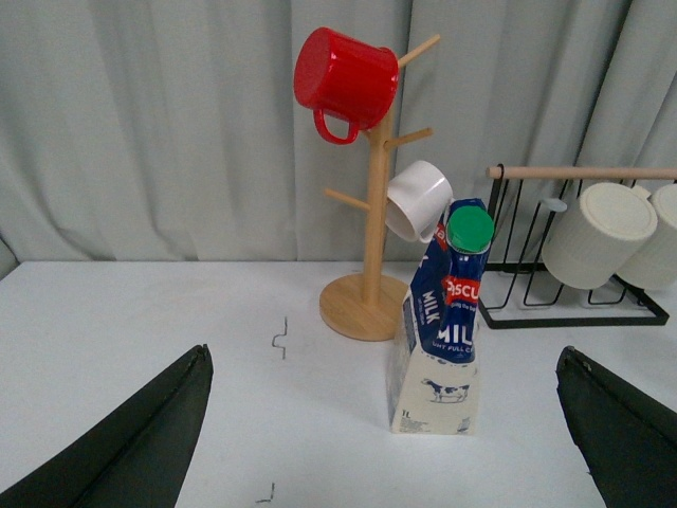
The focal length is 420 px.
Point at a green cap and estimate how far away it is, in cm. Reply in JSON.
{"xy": [471, 224], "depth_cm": 27.7}
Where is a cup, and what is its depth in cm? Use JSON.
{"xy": [346, 78], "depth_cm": 33.9}
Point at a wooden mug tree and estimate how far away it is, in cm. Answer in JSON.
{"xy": [361, 304], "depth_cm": 51.7}
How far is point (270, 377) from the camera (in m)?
0.43
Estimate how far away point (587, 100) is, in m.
0.50
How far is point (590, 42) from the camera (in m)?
0.45
